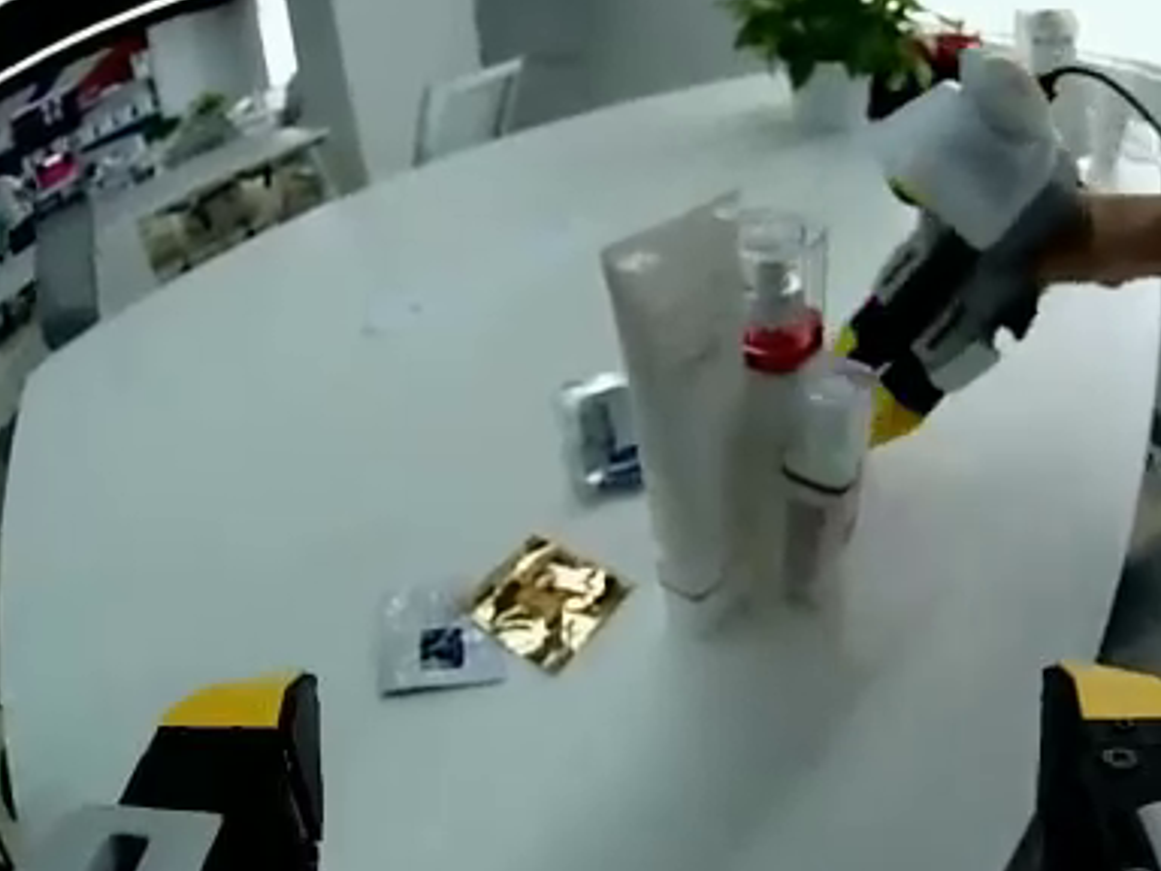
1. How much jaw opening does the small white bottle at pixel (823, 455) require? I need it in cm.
3 centimeters
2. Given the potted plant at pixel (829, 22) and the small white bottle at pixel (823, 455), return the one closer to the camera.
the small white bottle
